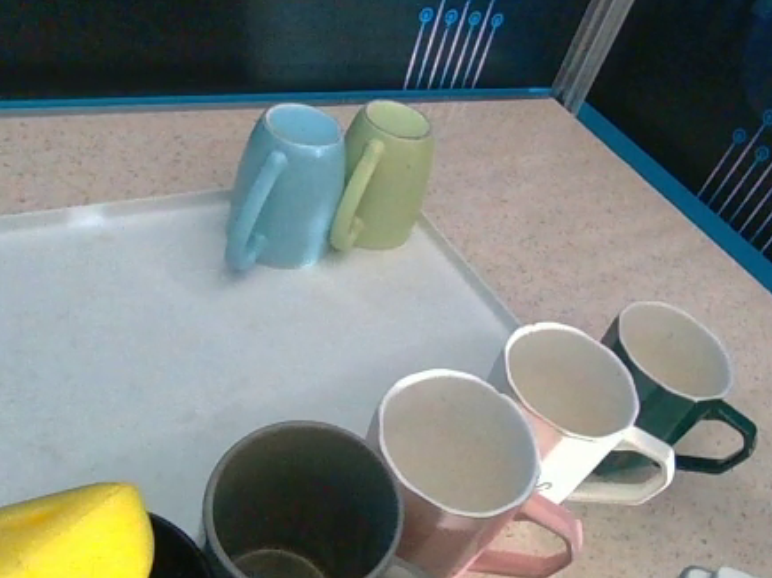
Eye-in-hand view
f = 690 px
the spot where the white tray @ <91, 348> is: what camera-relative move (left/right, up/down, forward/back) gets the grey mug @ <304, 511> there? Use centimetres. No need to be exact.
left by 15 cm, up by 7 cm and forward by 8 cm
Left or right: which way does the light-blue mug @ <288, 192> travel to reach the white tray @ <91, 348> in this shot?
left
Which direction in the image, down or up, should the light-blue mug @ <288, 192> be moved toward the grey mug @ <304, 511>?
down
